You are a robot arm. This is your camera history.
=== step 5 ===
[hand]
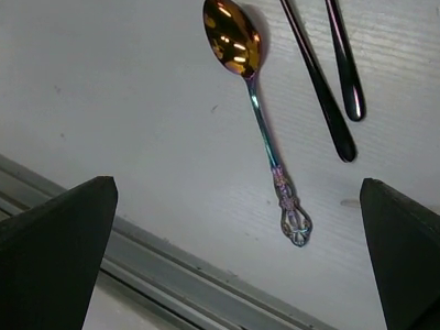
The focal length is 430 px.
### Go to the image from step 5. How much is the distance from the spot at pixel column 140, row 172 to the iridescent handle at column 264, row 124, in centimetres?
Roughly 11.6 cm.

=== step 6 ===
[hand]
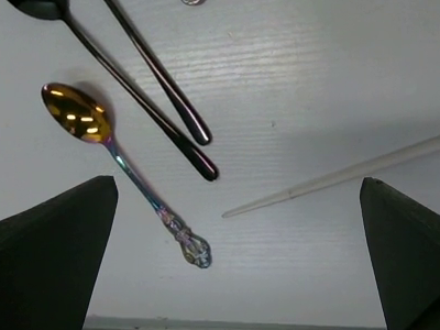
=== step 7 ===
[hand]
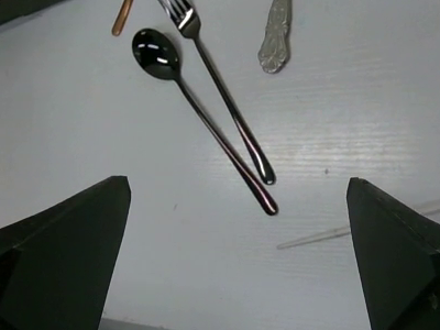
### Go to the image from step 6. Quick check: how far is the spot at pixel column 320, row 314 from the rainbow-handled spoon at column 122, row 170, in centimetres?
The distance is about 16.6 cm.

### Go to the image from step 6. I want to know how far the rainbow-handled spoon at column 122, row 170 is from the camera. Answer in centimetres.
Somewhere near 31.2 cm.

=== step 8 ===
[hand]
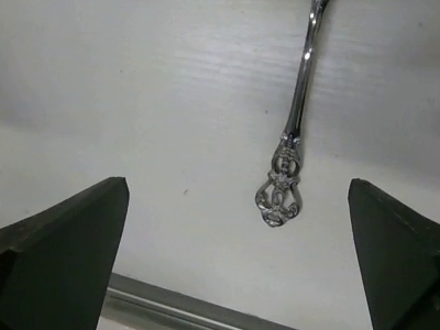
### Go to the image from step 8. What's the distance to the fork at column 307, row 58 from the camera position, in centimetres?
Its depth is about 18.4 cm.

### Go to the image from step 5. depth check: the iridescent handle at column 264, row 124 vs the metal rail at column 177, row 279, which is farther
The metal rail, it's more distant.

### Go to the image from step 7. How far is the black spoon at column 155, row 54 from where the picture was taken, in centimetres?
Approximately 38.5 cm.

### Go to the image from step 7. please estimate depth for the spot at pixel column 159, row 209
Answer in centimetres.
Around 40.5 cm.

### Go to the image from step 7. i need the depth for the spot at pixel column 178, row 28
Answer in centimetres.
38.8 cm, roughly.

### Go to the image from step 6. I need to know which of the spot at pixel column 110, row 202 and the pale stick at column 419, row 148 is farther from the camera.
I'd go with the pale stick at column 419, row 148.

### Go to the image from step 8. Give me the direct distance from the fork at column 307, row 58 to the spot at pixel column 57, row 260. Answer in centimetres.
Estimated: 12.9 cm.

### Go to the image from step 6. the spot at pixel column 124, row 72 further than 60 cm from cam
Nope.

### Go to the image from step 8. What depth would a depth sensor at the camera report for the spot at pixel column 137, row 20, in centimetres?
The spot at pixel column 137, row 20 sits about 20.8 cm away.

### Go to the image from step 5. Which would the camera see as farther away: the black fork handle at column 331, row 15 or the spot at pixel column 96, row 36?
The spot at pixel column 96, row 36 is deeper.

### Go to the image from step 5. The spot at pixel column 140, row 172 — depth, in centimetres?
33.9 cm, roughly.

